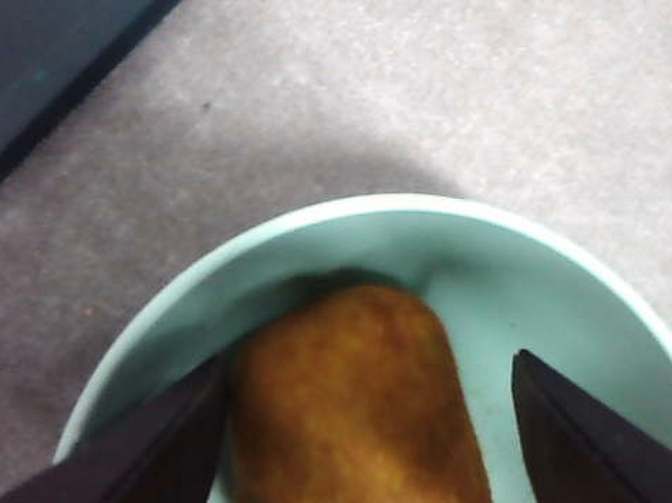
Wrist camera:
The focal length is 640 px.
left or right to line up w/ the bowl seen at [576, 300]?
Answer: Right
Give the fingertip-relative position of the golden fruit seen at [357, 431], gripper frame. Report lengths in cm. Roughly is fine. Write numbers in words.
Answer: Zero centimetres left / one centimetre down / one centimetre back
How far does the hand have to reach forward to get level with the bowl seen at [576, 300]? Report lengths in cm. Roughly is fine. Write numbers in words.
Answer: One centimetre
